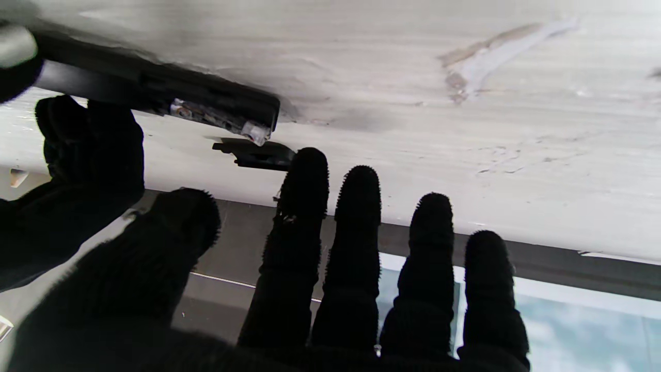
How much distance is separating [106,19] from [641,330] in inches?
28.43

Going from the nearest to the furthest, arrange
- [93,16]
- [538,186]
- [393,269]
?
[93,16] → [538,186] → [393,269]

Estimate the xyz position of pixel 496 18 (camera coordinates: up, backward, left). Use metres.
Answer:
(0.044, -0.073, -0.043)

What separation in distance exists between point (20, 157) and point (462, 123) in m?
0.58

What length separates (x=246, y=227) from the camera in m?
0.56

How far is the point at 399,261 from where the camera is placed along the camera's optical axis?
52.2cm

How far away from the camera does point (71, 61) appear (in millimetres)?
113

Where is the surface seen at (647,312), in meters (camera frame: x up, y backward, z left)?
(-0.200, -0.439, -0.510)

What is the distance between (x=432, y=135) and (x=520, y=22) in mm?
70

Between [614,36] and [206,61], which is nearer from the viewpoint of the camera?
[614,36]

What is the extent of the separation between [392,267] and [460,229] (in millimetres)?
179

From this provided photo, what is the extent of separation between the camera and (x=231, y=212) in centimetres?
57.5

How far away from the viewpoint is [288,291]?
0.307 feet

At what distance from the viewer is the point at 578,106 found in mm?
101

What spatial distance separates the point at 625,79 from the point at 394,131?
3.22 inches

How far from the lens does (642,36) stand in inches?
2.74

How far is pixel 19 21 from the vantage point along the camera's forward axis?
0.344 ft

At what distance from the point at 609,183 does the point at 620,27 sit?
5.21 inches

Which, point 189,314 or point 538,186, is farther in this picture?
point 189,314

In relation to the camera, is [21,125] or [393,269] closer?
[21,125]

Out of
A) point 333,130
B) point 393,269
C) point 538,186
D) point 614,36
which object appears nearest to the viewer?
point 614,36

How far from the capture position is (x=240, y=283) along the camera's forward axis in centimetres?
54.0

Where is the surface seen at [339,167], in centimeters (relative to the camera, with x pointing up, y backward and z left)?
(1.5, -21.2, -0.7)
